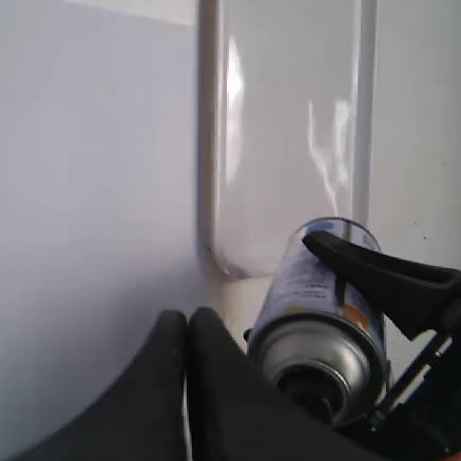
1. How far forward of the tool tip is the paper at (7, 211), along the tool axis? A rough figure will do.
around 147 mm
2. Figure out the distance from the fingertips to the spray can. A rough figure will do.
around 106 mm
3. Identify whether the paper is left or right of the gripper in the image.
left
